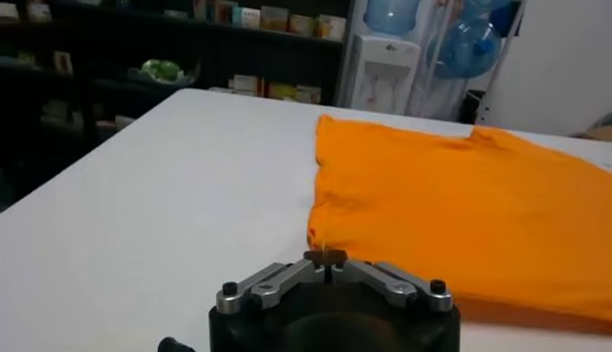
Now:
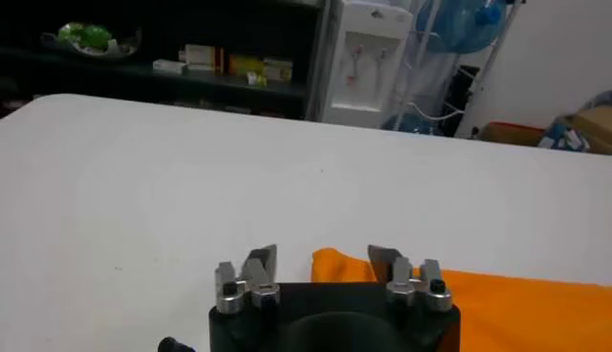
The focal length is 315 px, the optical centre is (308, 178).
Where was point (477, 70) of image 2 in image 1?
[483, 93]
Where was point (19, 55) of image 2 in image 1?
[112, 85]
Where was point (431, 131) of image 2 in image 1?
hidden
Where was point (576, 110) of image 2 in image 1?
[584, 129]
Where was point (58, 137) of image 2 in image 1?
[197, 107]
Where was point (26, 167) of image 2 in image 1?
[188, 117]
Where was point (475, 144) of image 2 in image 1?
[443, 124]
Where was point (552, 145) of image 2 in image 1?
hidden
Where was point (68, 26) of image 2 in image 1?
[148, 62]
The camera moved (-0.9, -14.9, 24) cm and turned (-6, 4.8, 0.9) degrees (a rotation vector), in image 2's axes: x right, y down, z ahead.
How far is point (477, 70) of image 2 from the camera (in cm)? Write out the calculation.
Match in image 1: (483, 93)
Lens distortion: small
Corrected for the turn = (483, 93) rotated by (6, -4.8, -0.9) degrees = (454, 58)
Disparity in x = 454 - 477 = -23 px
Pixels from centre = 454 - 308 = 146 px
Depth = (focal length * move right - pixels from centre * move ahead) / disparity = (315 * (-0.9) - 146 * 24) / (-23) = (-283.5 - 3504) / (-23) = -3787.5 / (-23) = 164.7 cm
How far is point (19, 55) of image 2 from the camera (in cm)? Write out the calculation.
Match in image 1: (112, 85)
Lens distortion: small
Corrected for the turn = (112, 85) rotated by (6, -4.8, -0.9) degrees = (63, 45)
Disparity in x = 63 - 19 = 44 px
Pixels from centre = 63 - 308 = -245 px
Depth = (focal length * move right - pixels from centre * move ahead) / disparity = (315 * (-0.9) - (-245) * 24) / 44 = (-283.5 - (-5880)) / 44 = 5596.5 / 44 = 127.2 cm
